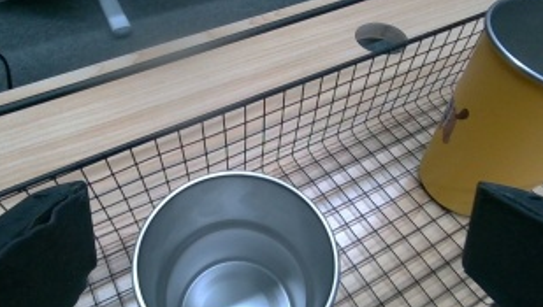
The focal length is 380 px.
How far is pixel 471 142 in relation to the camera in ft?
0.709

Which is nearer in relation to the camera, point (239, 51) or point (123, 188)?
point (123, 188)

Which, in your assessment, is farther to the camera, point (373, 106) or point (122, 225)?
point (373, 106)

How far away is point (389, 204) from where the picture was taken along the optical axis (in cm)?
26.2

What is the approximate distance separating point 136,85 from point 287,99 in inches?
5.07

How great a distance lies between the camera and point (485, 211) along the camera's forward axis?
8.2 centimetres

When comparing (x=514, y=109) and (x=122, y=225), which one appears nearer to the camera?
(x=514, y=109)

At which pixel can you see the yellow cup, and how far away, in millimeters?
[524,109], 183 millimeters

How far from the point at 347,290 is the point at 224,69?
0.690ft

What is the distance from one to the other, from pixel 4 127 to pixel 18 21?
144.1 cm

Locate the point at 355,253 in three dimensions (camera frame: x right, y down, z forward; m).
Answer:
(0.052, 0.062, 0.237)

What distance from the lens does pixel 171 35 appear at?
4.543 ft

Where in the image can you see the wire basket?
[361,76]

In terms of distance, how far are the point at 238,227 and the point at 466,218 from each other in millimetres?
159

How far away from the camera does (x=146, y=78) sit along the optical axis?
0.324 m

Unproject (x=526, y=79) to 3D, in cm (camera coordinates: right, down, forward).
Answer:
(11.0, -3.2, 17.5)

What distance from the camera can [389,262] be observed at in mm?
236

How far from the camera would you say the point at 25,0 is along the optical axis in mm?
1486

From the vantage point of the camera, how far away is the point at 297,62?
0.350 meters

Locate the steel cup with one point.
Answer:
(236, 269)
